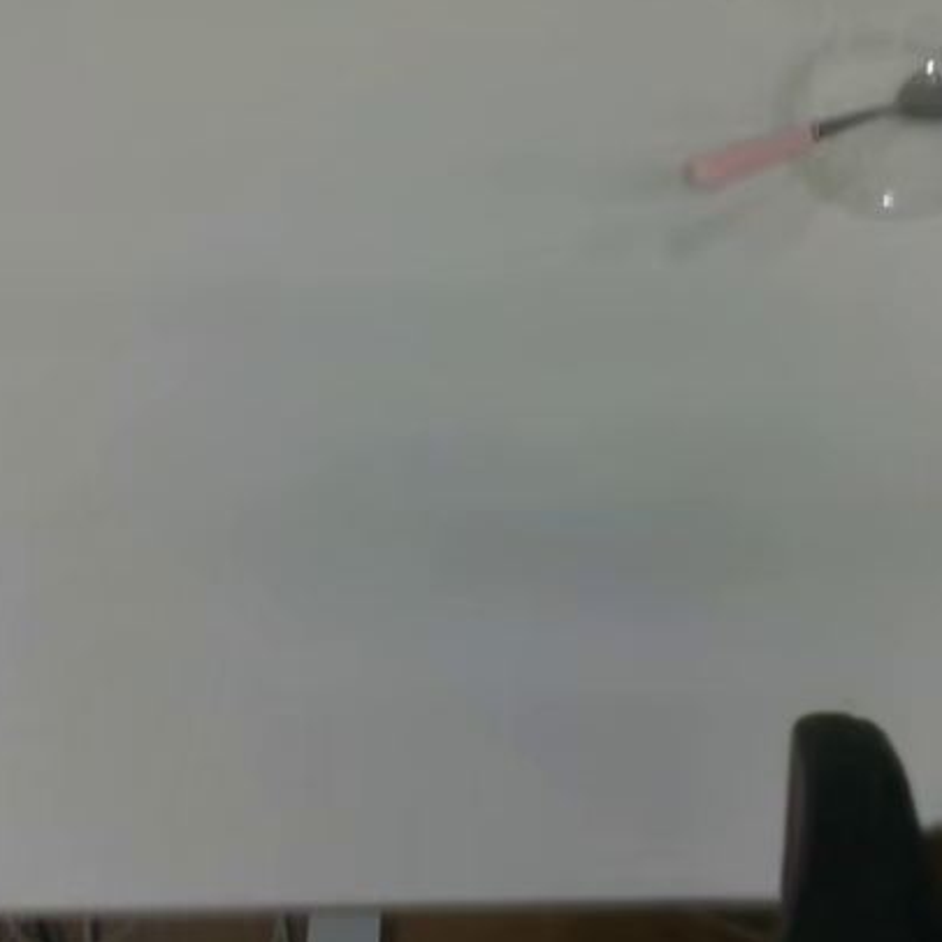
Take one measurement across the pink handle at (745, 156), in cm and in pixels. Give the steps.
Actual span ≈ 5.5 cm
Edge pixels: (686, 180), (811, 130)
Span in the image = √((811 − 686)² + (180 − 130)²) = 135 px
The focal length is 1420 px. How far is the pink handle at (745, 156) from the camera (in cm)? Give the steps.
Depth = focal length × actual span ÷ span in the image = 1420 × 5.5 ÷ 135 = 57.9 cm
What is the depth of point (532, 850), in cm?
45.1
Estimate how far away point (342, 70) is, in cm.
58.2
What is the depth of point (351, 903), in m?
0.447
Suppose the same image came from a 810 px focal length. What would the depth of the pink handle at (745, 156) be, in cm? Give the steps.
Depth = focal length × actual span ÷ span in the image = 810 × 5.5 ÷ 135 = 33.0 cm
